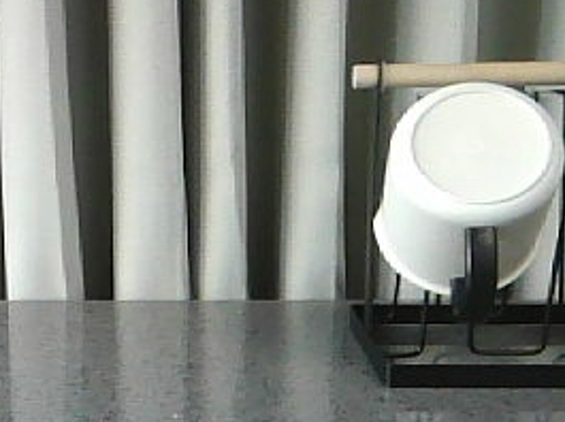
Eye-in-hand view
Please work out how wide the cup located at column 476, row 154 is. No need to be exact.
9 centimetres
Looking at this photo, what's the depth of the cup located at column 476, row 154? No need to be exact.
55 centimetres
